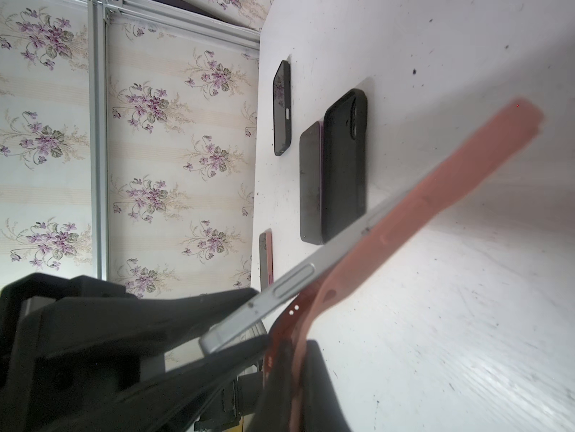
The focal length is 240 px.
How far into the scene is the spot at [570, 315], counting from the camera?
The spot at [570, 315] sits about 9.8 centimetres away.
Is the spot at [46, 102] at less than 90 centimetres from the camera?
yes
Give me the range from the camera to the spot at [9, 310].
About 10.8 centimetres from the camera.
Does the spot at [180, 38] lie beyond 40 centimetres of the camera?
yes
